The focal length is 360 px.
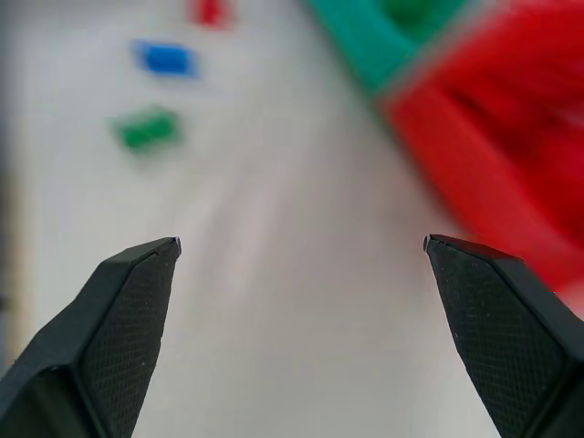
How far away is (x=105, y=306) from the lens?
0.204ft

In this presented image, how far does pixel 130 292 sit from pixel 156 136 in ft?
0.52

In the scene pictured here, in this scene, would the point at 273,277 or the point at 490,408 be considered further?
the point at 273,277

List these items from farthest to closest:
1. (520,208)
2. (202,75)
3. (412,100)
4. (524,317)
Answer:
(202,75)
(412,100)
(520,208)
(524,317)

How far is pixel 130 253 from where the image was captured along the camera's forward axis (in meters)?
0.08

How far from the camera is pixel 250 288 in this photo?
16.6cm

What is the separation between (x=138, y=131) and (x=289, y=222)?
0.10 m

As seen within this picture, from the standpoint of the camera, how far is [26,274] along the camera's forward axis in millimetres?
163

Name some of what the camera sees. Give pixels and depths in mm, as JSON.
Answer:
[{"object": "green block", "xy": [147, 128], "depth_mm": 208}]

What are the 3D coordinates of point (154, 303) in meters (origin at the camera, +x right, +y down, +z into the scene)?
(-0.030, 0.020, 0.083)

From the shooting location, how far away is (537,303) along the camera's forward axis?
63 mm

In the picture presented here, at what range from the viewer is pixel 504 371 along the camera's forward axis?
68 millimetres

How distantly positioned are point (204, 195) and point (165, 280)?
0.355 feet

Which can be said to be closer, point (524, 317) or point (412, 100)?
point (524, 317)

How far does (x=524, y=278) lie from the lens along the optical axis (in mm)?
69

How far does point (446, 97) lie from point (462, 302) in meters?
0.12

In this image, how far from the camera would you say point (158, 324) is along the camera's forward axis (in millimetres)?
85

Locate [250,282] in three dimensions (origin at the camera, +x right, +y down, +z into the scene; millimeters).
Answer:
(-17, 30, 168)
